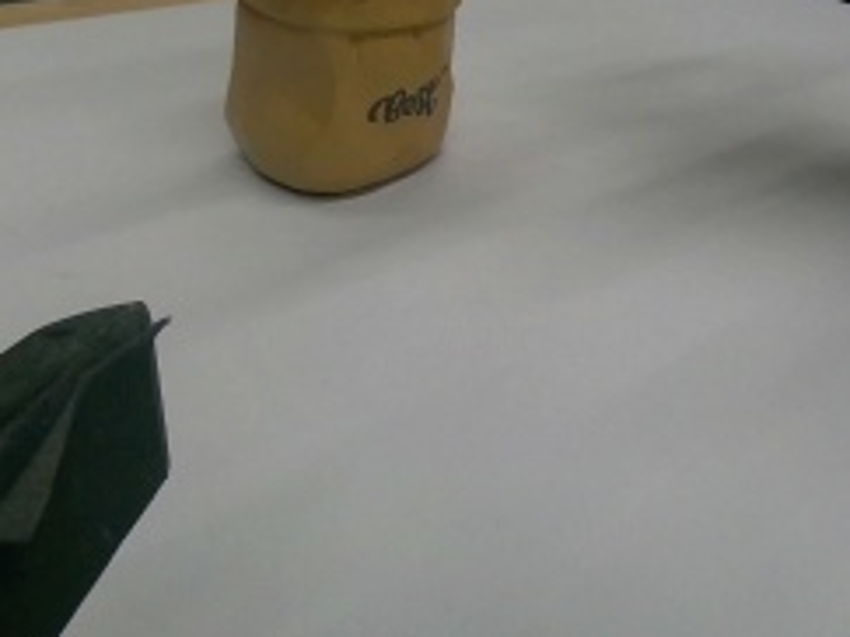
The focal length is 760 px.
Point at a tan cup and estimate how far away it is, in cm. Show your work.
Position in the image: (341, 54)
Endpoints: (236, 51), (449, 67)
Size in pixels = √((449 − 236)² + (67 − 51)²) = 214 px
Actual size ≈ 7.3 cm
Distance from the camera = focal length × actual size ÷ size in pixels = 760 × 7.3 ÷ 214 = 25.9 cm
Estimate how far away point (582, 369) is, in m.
0.216
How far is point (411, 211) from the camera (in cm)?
27.3
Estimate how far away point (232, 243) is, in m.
0.247
